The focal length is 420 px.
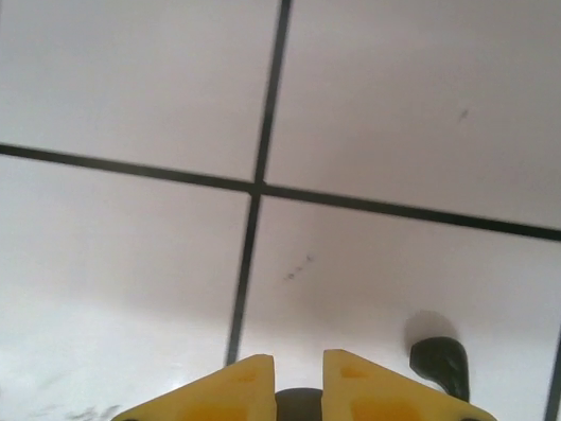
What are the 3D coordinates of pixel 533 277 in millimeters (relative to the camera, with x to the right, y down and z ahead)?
(76, 20, 123)

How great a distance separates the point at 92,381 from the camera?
140 millimetres

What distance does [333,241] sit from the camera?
0.427 ft

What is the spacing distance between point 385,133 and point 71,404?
0.137 m

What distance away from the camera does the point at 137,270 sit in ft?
0.453

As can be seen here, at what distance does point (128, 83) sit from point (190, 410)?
0.107 meters

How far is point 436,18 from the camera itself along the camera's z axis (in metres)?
0.126

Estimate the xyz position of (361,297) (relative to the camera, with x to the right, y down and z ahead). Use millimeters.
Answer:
(25, 27, 129)

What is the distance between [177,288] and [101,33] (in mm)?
87

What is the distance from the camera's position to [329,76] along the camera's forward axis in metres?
0.130

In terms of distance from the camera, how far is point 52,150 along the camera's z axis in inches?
5.56

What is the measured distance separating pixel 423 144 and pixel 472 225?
1.13 inches

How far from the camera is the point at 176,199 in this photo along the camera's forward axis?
13.6 cm

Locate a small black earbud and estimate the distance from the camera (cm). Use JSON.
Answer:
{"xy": [298, 417], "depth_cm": 9.3}

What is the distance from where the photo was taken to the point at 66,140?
0.141 metres
